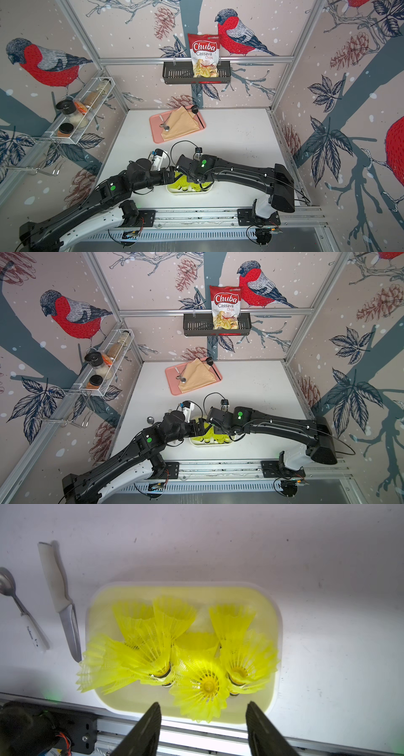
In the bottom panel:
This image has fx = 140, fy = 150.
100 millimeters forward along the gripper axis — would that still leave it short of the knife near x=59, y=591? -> yes
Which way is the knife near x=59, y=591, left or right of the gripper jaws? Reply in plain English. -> Relative to the end effector, the knife near x=59, y=591 falls on the left.
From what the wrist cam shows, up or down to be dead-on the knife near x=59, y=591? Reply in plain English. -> From the wrist cam's viewpoint, getting the tool on the knife near x=59, y=591 means going up.
